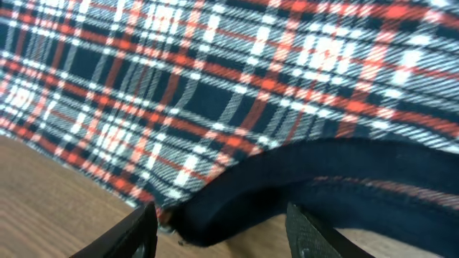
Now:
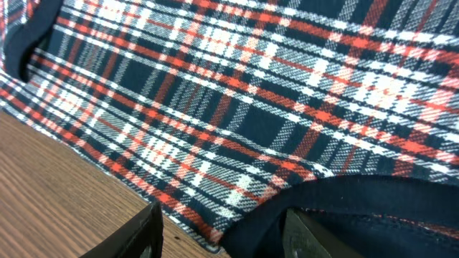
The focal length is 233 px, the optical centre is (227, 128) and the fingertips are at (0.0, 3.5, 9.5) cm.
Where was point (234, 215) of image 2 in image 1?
[181, 196]
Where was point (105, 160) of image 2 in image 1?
[61, 152]
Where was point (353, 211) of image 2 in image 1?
[299, 178]
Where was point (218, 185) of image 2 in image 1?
[167, 166]
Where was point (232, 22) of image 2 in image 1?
out of view
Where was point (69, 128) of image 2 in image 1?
[23, 124]
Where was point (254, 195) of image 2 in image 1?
[201, 174]
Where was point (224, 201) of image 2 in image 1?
[172, 182]
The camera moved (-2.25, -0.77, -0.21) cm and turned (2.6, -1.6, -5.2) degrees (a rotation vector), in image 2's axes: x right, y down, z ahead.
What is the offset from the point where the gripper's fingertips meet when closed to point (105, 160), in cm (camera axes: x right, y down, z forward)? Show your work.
Match in image 1: (61, 152)
Lens distortion: small
With the camera's turn undone = (61, 152) rotated by (-2.6, 1.6, 5.2) degrees = (68, 147)
Parallax in x = 68 − 105 = -37 px
Pixels from centre = 68 − 227 = -159 px
Depth = (focal length × move right − pixels from centre × move ahead) / parallax = (233 × (-2.25) − (-159) × (-0.21)) / (-37) = (-524.25 − 33.39) / (-37) = -557.64 / (-37) = 15.1 cm
Right of the camera = (x − centre x) × depth / focal length = (105 − 227) × 15.1 / 233 = -7.9 cm
Down from the camera = (y − centre y) × depth / focal length = (160 − 128) × 15.1 / 233 = 2.1 cm
Offset = (right, down, depth) − fingertips = (-7.9, 2.1, 15.1) − (0.0, 3.5, 9.5) = (-7.9, -1.4, 5.6) cm
Would the fingertips close on that exact spot? no
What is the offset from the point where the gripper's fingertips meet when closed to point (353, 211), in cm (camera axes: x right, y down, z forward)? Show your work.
Match in image 1: (299, 178)
Lens distortion: small
With the camera's turn undone = (299, 178) rotated by (-2.6, 1.6, 5.2) degrees = (302, 196)
Parallax in x = 302 − 353 = -51 px
Pixels from centre = 302 − 227 = 75 px
Depth = (focal length × move right − pixels from centre × move ahead) / parallax = (233 × (-2.25) − 75 × (-0.21)) / (-51) = (-524.25 − (-15.75)) / (-51) = -508.5 / (-51) = 10.0 cm
Right of the camera = (x − centre x) × depth / focal length = (353 − 227) × 10.0 / 233 = 5.4 cm
Down from the camera = (y − centre y) × depth / focal length = (211 − 128) × 10.0 / 233 = 3.6 cm
Offset = (right, down, depth) − fingertips = (5.4, 3.6, 10.0) − (0.0, 3.5, 9.5) = (5.4, 0.1, 0.5) cm
Would the fingertips close on that exact spot? no
